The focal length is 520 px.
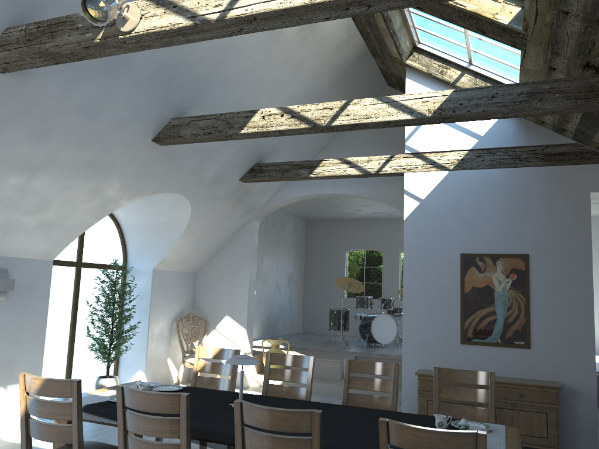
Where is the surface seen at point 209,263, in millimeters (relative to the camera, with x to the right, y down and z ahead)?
(-1535, 661, 8812)

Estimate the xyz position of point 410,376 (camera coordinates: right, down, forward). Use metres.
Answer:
(1.32, 1.80, 6.13)

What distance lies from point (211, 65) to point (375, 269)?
28.8ft

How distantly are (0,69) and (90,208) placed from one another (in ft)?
7.14

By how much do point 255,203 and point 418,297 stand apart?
10.5ft

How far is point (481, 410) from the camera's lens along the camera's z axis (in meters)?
3.99

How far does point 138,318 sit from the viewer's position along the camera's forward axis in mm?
7773

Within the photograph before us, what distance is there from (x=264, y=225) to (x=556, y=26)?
8183 millimetres

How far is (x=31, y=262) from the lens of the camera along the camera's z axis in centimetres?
579

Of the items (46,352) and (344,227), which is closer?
(46,352)

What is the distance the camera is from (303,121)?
492 cm

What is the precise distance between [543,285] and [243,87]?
4.00 m

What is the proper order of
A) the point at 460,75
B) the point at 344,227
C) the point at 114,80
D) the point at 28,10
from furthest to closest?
1. the point at 344,227
2. the point at 460,75
3. the point at 114,80
4. the point at 28,10

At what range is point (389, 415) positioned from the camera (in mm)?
3576

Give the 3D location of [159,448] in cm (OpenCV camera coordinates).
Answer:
(-75, 120, 278)

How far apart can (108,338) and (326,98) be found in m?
4.55

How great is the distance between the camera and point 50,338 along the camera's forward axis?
21.9 ft

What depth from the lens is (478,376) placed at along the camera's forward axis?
160 inches

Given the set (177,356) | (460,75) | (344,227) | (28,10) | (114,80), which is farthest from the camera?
(344,227)

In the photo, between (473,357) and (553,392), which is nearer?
(553,392)

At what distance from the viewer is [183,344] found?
27.9 feet

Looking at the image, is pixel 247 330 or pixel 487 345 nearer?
pixel 487 345

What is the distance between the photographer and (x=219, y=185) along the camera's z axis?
23.4 ft
